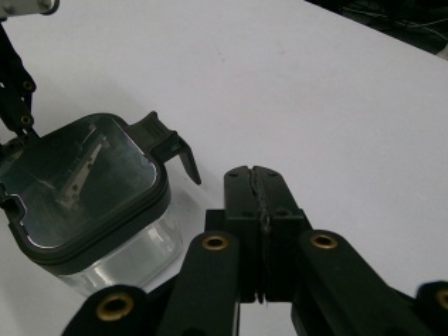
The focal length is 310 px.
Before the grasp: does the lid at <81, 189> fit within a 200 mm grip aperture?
yes

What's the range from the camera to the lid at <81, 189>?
0.149 m

